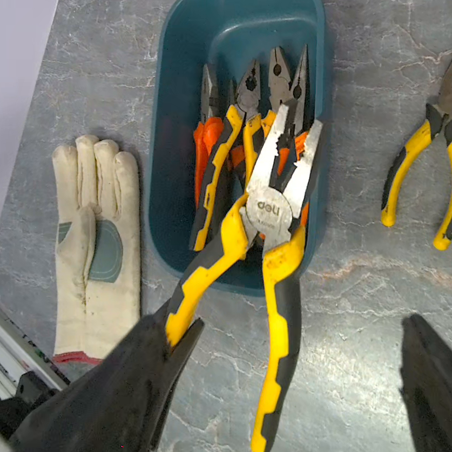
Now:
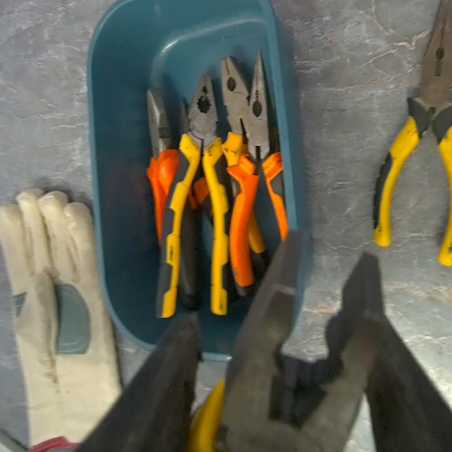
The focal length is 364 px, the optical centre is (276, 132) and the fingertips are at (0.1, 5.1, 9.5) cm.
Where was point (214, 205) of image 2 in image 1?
[247, 169]
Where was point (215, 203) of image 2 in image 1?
[248, 167]
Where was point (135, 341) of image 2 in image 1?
[161, 273]
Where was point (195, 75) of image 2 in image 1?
[247, 58]
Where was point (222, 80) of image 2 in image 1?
[270, 65]
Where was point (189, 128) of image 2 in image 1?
[235, 101]
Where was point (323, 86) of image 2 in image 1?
[356, 84]
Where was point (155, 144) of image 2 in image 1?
[204, 111]
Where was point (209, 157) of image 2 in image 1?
[249, 128]
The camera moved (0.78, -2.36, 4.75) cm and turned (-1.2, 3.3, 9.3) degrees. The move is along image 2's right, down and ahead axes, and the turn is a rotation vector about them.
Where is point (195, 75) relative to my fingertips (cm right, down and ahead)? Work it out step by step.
Match in image 1: (247, 58)
Lens distortion: small, but non-square pixels can throw off triangulation
Estimated depth ≈ 31.9 cm
Right of the camera ≈ -7.1 cm
Down from the camera ≈ -4.6 cm
From the fingertips = (right, down, depth) - fingertips = (-7.1, -4.6, 31.9) - (0.1, 5.1, 9.5) = (-7.2, -9.7, 22.4) cm
If I closed now, would that point be between the fingertips? no
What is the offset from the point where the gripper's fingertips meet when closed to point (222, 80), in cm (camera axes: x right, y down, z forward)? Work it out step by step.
Match in image 1: (270, 65)
Lens distortion: small, but non-square pixels can throw off triangulation
Estimated depth ≈ 29.4 cm
Right of the camera ≈ -4.3 cm
Down from the camera ≈ -3.9 cm
From the fingertips = (right, down, depth) - fingertips = (-4.3, -3.9, 29.4) - (0.1, 5.1, 9.5) = (-4.4, -9.0, 19.9) cm
If I closed now, would that point be between the fingertips? no
